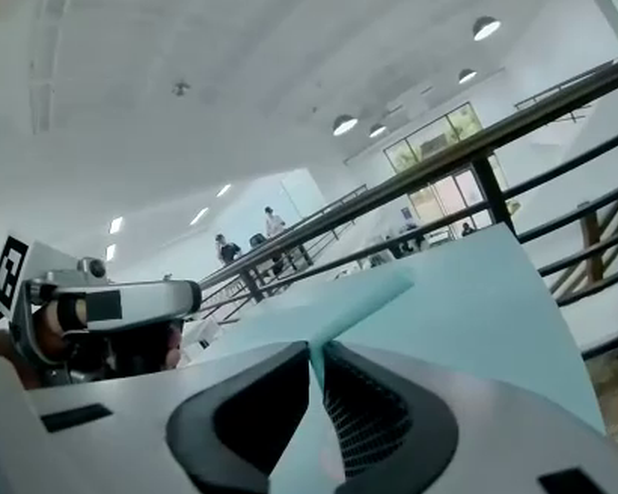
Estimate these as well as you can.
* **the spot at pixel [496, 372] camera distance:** 0.25 m.
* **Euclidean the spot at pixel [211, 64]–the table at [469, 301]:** 3.84 m.
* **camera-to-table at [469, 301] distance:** 0.42 m.
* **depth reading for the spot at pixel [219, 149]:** 3.81 m.
